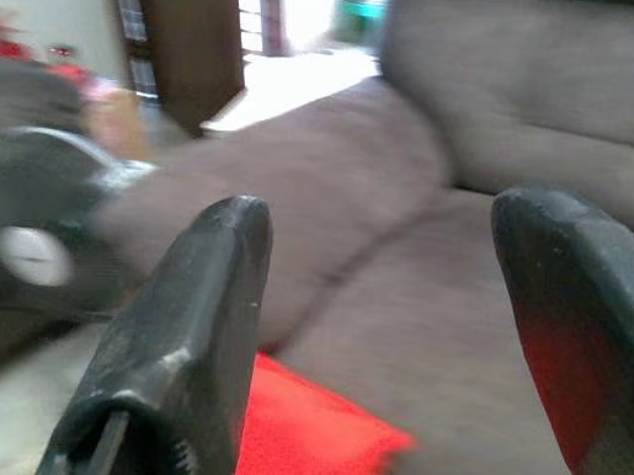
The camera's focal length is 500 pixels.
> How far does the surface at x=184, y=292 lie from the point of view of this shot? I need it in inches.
2.5
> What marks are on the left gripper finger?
It has pale scuffs and shiny worn spots on its dark surface.
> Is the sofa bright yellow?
No, the sofa is a greyish brown.
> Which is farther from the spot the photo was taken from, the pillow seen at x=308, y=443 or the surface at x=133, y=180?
surface at x=133, y=180
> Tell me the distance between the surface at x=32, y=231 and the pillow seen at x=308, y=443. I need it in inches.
21.2
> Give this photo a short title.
Gripper reaching toward a sofa
